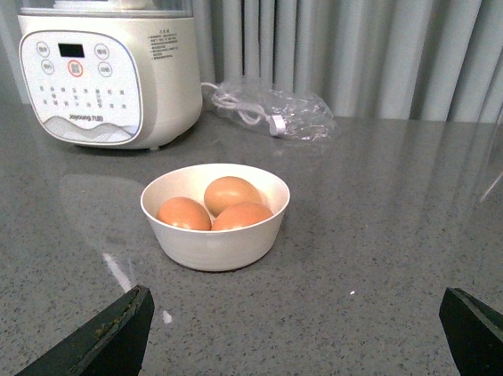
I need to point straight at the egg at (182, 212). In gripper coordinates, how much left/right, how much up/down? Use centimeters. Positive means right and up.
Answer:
[-6.8, -6.1]
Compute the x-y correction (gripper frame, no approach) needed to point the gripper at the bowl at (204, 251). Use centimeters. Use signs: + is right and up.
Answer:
[-4.9, -7.6]
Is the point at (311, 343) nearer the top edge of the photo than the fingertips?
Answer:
no
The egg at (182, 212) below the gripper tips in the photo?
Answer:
no
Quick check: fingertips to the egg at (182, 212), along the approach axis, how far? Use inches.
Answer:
6.2
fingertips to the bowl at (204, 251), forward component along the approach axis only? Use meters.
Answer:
0.129
